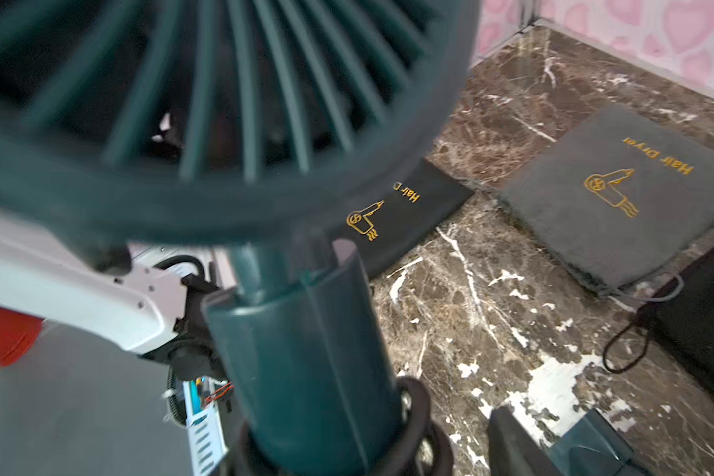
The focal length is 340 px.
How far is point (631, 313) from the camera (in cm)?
36.7
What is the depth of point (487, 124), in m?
0.568
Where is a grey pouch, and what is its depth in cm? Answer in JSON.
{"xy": [625, 190], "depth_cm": 43.4}
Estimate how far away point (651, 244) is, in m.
0.390
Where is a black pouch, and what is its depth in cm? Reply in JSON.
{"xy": [420, 215], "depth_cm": 49.3}
